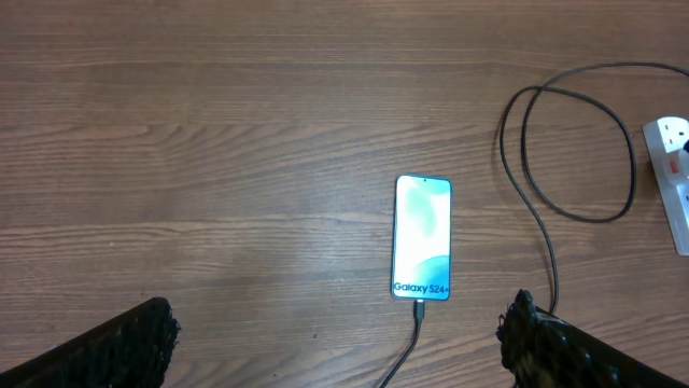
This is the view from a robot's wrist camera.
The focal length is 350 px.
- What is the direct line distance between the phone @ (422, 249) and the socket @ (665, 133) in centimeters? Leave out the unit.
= 42.2
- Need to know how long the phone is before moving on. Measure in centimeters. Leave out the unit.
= 15.8
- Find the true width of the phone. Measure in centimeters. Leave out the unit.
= 7.4
